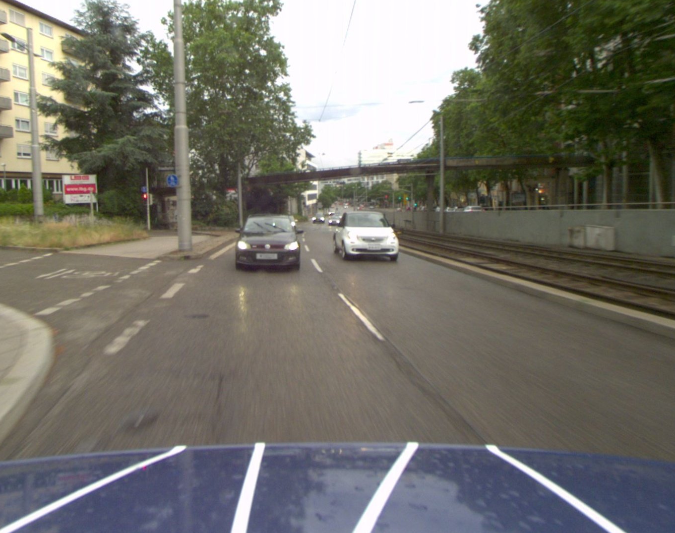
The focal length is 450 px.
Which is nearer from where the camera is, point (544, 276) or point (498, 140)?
point (544, 276)

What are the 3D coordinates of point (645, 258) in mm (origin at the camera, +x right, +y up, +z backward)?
(9913, 396, -17022)

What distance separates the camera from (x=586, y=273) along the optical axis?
45.0 feet

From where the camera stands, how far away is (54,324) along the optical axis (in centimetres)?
642

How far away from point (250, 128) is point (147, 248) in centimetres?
2298

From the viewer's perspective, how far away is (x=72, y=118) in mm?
33787

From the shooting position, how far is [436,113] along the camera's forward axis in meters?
69.6

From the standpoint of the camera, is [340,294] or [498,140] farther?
[498,140]

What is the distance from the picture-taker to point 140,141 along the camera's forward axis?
3334cm

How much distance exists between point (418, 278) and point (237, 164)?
3261 cm

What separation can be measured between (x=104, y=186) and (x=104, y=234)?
17.5 m

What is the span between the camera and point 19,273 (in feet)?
36.0

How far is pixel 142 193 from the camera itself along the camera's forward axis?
3685cm

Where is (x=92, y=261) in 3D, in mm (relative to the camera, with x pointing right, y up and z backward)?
(-7764, 121, -13198)

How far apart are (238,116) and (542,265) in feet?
96.7

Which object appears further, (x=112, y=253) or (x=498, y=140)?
(x=498, y=140)

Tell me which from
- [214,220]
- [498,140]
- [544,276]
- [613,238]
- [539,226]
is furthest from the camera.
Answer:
[498,140]

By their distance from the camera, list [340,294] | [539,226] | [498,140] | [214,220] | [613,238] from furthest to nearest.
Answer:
[498,140] > [214,220] > [539,226] > [613,238] > [340,294]

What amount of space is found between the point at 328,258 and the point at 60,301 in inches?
368

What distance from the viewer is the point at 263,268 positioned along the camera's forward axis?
40.4ft

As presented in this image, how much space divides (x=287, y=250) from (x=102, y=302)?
525 centimetres

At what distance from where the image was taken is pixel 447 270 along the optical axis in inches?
508

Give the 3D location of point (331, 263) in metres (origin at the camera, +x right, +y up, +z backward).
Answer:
(-0.32, 0.13, -14.30)
